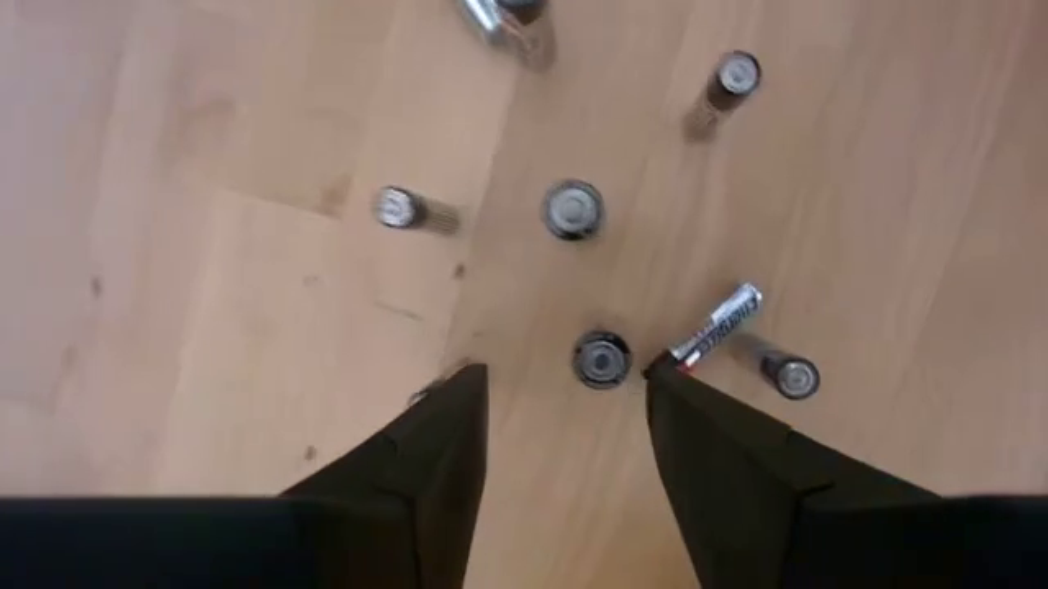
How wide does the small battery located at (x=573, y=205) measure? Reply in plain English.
The width across the small battery located at (x=573, y=205) works out to 1.4 centimetres.

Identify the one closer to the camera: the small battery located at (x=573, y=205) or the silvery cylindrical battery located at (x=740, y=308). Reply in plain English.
Of the small battery located at (x=573, y=205) and the silvery cylindrical battery located at (x=740, y=308), the shallower in depth is the small battery.

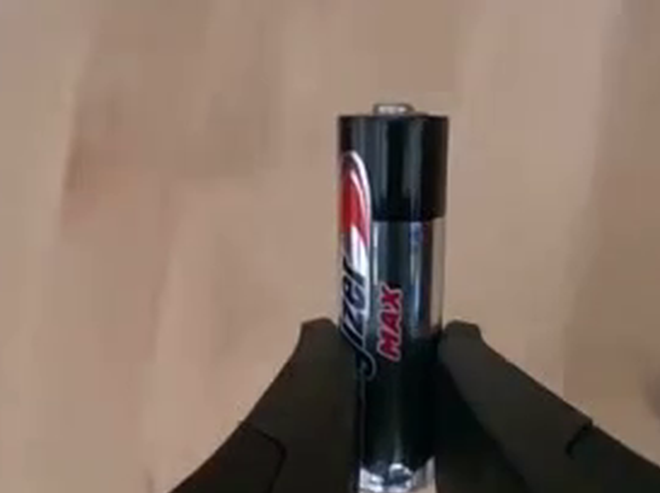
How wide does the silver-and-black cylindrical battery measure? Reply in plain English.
The width across the silver-and-black cylindrical battery works out to 1.2 centimetres.

